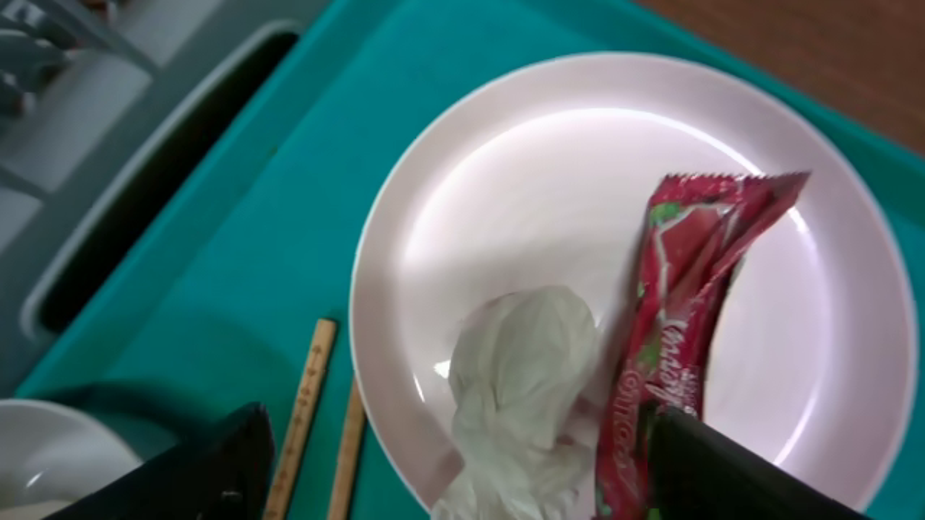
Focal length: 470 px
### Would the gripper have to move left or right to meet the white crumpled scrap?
Right

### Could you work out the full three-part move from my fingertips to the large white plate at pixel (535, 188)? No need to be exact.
Right: 28 mm; up: 22 mm; forward: 100 mm

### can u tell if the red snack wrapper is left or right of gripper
Right

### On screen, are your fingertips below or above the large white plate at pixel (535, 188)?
Below

